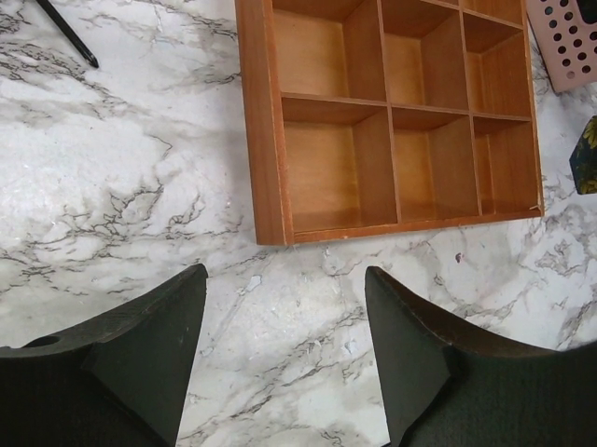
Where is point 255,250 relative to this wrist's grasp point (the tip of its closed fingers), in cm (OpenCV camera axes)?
(-2.6, -0.3, 10.7)

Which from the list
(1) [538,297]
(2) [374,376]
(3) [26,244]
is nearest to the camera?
(3) [26,244]

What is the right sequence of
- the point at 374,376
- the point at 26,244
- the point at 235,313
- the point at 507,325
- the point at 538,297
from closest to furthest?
1. the point at 26,244
2. the point at 235,313
3. the point at 374,376
4. the point at 507,325
5. the point at 538,297

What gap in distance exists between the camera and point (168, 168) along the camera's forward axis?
233 mm

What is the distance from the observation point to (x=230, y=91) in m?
0.253

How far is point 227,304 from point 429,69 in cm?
26.5

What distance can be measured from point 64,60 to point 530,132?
0.364 metres

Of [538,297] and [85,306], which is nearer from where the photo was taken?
[85,306]

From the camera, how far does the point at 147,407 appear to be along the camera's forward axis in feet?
0.303

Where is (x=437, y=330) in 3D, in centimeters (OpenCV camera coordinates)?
(3.1, 2.3, 8.2)

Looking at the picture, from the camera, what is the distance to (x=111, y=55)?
0.220 meters

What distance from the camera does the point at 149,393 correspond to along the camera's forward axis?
0.308 feet

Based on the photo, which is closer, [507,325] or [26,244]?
[26,244]

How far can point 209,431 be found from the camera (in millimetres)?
237

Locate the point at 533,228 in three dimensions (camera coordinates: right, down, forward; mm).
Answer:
(256, 1, 400)

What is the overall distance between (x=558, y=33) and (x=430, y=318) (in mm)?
457

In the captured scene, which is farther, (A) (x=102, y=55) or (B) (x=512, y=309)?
(B) (x=512, y=309)

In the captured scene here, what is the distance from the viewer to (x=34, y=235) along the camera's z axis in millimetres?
200

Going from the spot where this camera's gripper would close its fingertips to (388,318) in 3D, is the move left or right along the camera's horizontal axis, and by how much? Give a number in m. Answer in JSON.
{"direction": "right", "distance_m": 0.033}

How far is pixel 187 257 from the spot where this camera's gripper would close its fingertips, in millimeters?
109

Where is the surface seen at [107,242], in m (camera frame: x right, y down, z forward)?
(-0.115, 0.009, 0.215)

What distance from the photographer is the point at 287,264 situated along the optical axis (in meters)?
0.267

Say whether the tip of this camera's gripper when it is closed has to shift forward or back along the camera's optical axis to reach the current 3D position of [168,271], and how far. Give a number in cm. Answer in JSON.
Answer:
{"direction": "forward", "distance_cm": 8.1}

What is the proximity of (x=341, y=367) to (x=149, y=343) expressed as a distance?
219 mm

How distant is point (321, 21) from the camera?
28.4 centimetres

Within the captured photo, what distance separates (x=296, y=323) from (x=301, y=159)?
0.121m

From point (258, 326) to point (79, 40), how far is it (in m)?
0.208
